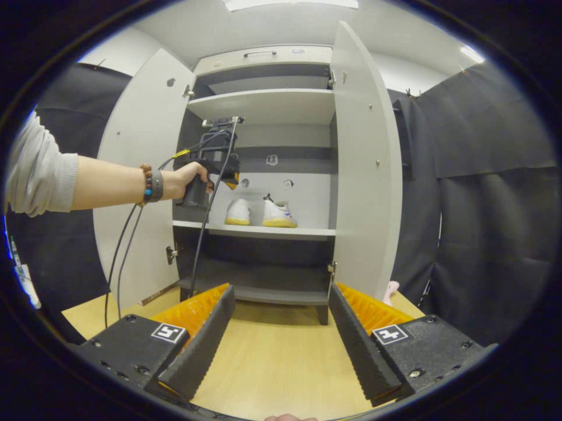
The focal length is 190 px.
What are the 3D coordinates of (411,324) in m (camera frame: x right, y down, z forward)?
(0.068, 0.067, 0.059)

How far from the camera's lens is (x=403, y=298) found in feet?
1.72

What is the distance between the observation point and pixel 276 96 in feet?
1.50

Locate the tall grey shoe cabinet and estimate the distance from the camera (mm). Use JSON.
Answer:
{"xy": [262, 105], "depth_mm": 520}

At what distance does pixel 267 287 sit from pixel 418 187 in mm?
967

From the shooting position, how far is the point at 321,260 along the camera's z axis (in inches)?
26.91

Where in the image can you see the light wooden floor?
(274, 374)

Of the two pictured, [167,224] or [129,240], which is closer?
[129,240]

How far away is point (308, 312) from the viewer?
505mm

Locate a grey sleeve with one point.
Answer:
(37, 175)

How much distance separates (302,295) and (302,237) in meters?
0.29

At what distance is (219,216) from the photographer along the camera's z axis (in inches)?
28.51

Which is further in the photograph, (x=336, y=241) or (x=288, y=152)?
(x=288, y=152)

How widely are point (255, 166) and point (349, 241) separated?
0.52 m

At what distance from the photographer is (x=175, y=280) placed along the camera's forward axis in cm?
45.1

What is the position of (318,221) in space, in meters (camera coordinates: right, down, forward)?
(0.142, 0.046, 0.691)

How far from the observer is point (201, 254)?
0.67 metres

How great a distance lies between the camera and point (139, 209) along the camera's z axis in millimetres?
336

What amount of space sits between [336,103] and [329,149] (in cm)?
28.5

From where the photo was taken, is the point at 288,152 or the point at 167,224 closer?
the point at 167,224
